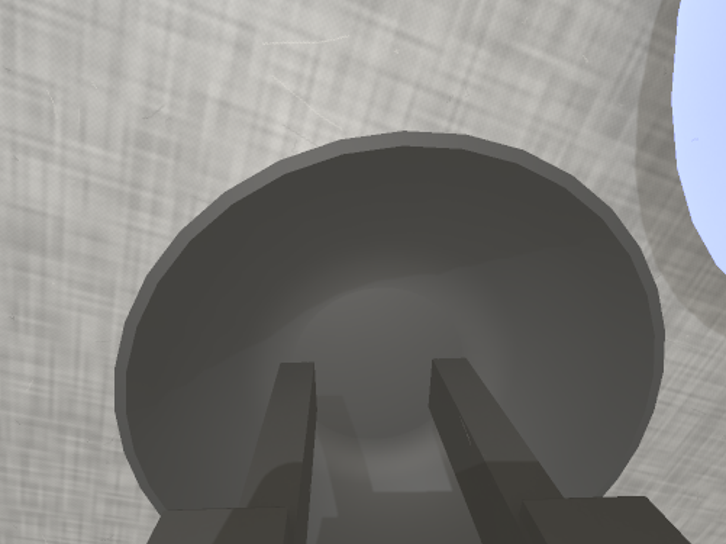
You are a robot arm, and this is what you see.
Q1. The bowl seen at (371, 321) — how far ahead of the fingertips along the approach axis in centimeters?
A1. 2.6

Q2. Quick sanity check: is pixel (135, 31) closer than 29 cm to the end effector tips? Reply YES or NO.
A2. YES

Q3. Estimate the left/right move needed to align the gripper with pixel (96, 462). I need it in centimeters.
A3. 11.7 left

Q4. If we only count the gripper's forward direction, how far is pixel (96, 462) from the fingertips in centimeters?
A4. 2.4

